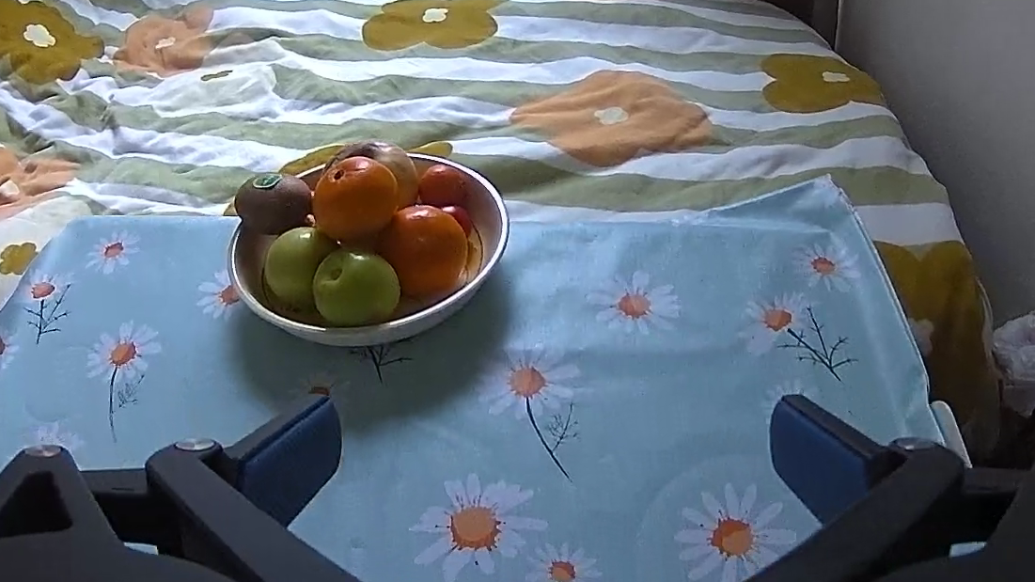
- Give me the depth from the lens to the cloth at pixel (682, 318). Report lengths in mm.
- Somewhere near 456 mm.
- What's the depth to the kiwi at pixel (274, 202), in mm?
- Around 454 mm.
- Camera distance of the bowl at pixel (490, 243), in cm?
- About 48.1 cm from the camera.
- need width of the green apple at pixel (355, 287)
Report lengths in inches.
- Probably around 2.1 in.
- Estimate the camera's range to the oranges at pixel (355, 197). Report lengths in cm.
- Maybe 42.2 cm.
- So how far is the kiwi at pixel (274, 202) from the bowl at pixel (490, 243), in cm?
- Just about 15.3 cm.
